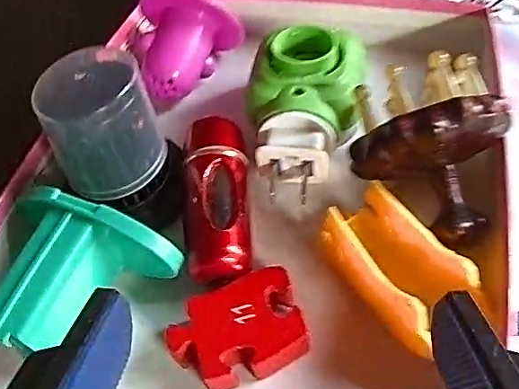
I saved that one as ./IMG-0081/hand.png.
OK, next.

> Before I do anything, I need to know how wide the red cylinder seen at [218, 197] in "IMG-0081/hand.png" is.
2 centimeters
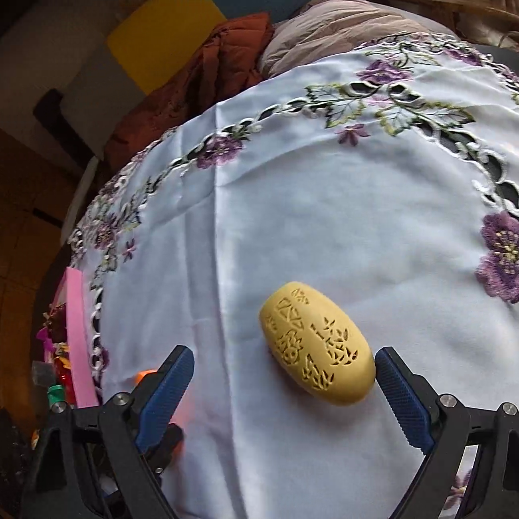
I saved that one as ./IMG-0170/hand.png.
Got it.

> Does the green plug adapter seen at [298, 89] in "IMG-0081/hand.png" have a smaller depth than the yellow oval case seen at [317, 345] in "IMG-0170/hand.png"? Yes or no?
no
